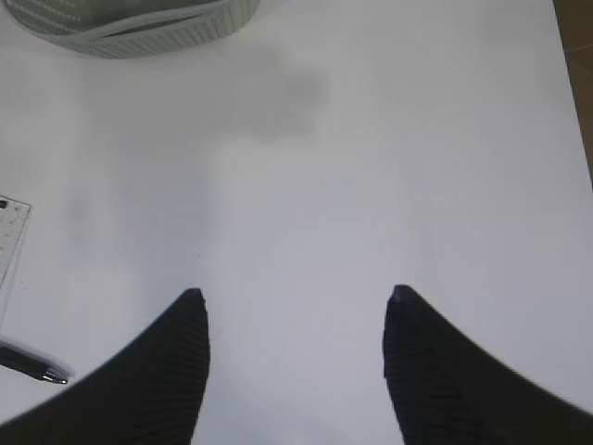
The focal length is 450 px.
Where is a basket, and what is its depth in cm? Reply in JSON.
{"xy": [139, 22], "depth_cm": 23.3}
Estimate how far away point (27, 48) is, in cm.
33.0
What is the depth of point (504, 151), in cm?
33.5
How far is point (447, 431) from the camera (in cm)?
7.8
